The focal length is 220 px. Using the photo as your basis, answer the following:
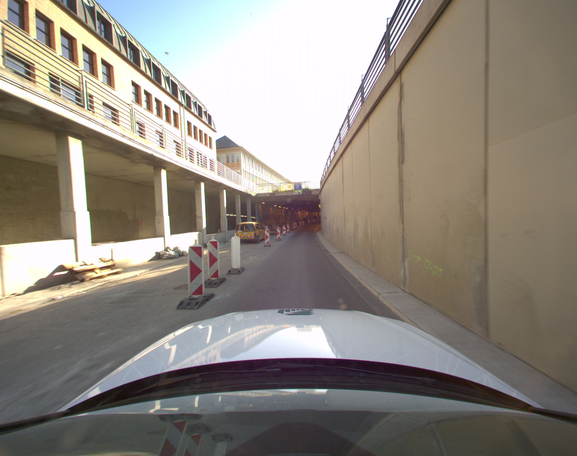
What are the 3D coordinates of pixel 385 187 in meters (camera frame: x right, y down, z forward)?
(2.31, -0.97, 5.41)

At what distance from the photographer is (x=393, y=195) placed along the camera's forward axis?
4.97 meters

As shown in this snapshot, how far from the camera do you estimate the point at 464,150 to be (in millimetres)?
2825

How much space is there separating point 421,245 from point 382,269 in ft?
6.75

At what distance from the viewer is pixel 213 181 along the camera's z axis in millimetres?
16230

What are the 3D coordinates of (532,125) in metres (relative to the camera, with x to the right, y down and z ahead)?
(2.23, -0.93, 2.01)

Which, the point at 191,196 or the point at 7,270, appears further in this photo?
the point at 191,196

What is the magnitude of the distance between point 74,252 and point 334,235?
39.2 ft

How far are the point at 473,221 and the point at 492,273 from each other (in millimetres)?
649

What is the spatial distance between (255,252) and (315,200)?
19.7 m

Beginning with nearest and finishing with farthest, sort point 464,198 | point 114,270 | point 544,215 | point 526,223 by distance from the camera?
1. point 544,215
2. point 526,223
3. point 464,198
4. point 114,270

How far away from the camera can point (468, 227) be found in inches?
111

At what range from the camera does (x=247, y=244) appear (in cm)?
1656

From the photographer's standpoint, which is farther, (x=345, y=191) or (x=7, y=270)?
(x=345, y=191)

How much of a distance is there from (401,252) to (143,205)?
17.4 m

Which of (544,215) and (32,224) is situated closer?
(544,215)

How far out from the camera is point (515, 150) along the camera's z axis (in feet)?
7.10

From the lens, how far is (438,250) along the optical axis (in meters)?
3.42

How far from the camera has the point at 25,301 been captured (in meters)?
4.64

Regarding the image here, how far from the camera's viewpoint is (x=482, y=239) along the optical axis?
2.61 metres

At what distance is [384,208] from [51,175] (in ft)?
47.2

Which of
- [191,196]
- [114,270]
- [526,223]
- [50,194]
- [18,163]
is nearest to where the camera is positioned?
[526,223]

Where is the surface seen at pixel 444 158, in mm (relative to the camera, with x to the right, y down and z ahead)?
(2255, -993, 3204)
